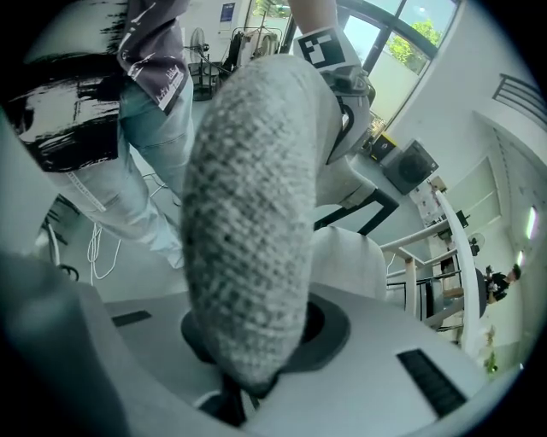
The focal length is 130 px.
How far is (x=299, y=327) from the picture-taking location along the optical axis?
0.125 metres

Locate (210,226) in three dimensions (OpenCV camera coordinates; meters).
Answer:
(-0.061, 0.012, 0.121)

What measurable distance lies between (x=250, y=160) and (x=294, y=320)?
0.183m

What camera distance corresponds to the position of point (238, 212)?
121 mm

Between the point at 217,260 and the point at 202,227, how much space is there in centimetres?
3.7

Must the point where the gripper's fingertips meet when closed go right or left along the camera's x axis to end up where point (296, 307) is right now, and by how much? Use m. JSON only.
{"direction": "right", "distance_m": 0.034}

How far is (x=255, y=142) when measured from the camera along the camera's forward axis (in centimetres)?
12.1

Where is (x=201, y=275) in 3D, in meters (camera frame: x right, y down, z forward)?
(-0.081, 0.069, 0.128)

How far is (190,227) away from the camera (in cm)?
12.2

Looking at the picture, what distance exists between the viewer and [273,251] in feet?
0.401

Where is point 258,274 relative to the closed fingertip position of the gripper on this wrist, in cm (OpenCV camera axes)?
(-0.7, 0.7, 1.4)

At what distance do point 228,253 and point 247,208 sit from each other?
4.8cm

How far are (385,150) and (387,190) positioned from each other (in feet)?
3.006

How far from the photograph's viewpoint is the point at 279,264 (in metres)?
0.123

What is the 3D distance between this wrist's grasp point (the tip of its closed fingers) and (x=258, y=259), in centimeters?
1.8

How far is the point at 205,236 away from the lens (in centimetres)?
12.1

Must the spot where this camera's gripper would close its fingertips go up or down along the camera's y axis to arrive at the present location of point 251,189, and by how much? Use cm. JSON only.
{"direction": "up", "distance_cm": 7.7}

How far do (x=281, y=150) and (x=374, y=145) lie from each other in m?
2.953

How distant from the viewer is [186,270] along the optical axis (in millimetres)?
127

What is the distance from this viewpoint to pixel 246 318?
12.6cm

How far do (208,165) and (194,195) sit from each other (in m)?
0.035

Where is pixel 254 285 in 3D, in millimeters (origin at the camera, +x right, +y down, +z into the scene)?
(-18, 72, 120)
